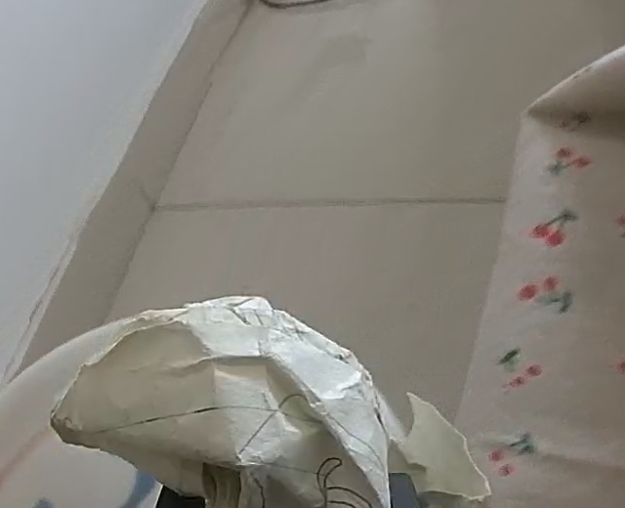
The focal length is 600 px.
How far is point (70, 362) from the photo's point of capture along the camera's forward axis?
0.266 m

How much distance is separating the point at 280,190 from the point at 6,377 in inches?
13.81

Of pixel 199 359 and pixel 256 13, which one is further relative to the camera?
pixel 256 13

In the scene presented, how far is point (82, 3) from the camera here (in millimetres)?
656

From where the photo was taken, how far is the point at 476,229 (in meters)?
0.663

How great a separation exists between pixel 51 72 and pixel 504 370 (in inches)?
21.73

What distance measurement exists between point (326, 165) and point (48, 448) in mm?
537

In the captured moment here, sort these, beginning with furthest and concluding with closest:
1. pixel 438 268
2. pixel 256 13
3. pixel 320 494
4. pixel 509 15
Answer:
pixel 256 13 > pixel 509 15 > pixel 438 268 > pixel 320 494

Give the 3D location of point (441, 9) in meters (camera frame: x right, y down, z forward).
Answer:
(0.183, -0.346, 0.933)

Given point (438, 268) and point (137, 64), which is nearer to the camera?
point (438, 268)

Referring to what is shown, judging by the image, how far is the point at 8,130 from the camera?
1.838 feet

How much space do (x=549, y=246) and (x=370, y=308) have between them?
403 mm

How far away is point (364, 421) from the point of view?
0.332 feet

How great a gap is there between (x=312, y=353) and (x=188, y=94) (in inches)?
31.52

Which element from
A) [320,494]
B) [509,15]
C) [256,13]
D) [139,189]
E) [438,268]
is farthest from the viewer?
[256,13]

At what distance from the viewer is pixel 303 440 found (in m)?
0.097

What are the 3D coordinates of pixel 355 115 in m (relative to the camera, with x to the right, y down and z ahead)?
(0.051, -0.163, 0.811)

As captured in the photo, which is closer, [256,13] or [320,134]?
[320,134]

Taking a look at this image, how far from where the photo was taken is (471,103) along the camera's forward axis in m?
0.787

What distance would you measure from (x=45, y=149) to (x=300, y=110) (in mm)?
336

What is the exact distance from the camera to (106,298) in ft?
2.268

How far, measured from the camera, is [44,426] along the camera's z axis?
26.8cm

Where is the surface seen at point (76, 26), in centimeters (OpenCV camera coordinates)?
(-23.4, -23.1, 64.7)
